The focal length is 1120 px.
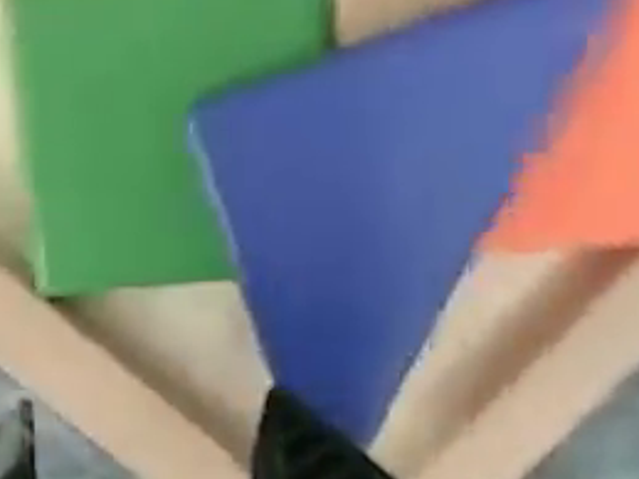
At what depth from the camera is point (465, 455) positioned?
0.434 feet

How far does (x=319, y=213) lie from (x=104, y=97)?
0.085 feet

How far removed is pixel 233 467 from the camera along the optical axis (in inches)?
5.14

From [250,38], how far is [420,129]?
0.065 ft

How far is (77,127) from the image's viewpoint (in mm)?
118

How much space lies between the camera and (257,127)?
0.12m

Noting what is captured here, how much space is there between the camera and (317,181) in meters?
0.12

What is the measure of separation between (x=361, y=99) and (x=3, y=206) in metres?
0.04

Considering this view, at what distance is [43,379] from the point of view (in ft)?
0.41

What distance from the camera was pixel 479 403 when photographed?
0.13 meters

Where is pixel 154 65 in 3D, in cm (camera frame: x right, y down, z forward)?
(-1.7, -1.8, 11.7)

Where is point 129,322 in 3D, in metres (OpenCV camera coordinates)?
(-0.022, 0.010, 0.130)

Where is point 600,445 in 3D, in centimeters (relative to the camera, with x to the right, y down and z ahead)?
(3.3, 2.5, 14.1)

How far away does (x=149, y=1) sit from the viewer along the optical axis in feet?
0.38

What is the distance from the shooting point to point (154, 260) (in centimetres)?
12.3

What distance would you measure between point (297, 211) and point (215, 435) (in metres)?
0.03

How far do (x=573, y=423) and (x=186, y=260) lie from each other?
0.05 meters
